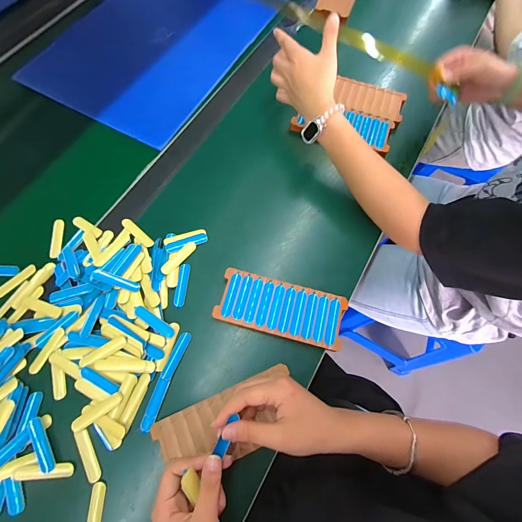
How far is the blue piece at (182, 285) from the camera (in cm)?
42.4
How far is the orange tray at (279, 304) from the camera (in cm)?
41.1
